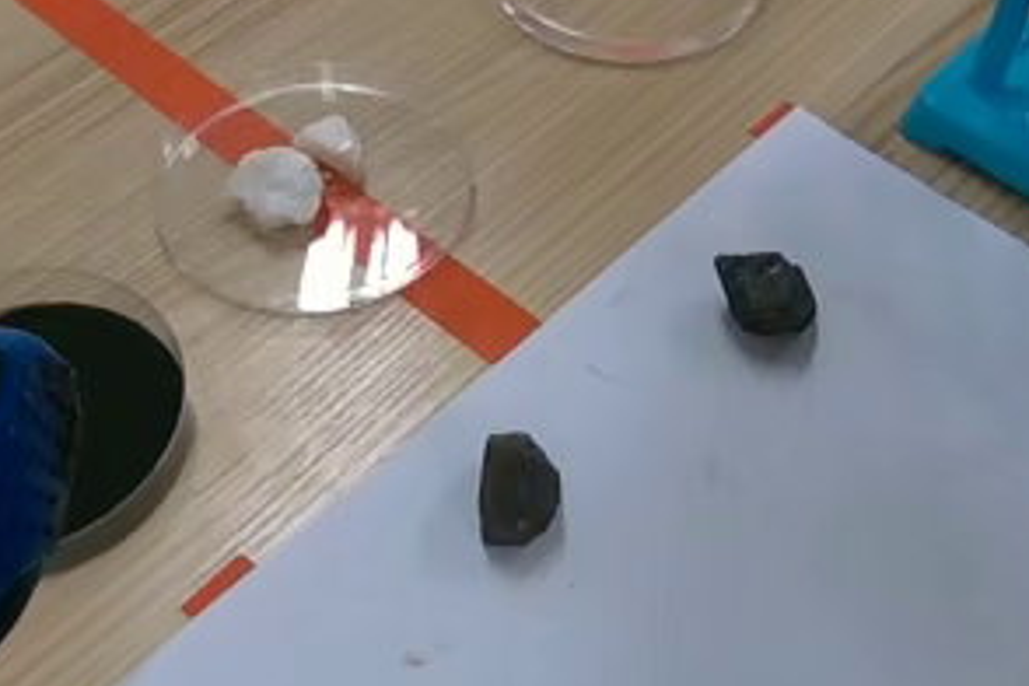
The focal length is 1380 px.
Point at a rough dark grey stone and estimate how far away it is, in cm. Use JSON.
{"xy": [519, 488], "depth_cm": 32.8}
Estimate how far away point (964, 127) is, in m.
0.399
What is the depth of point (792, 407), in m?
0.359
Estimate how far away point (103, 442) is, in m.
0.345
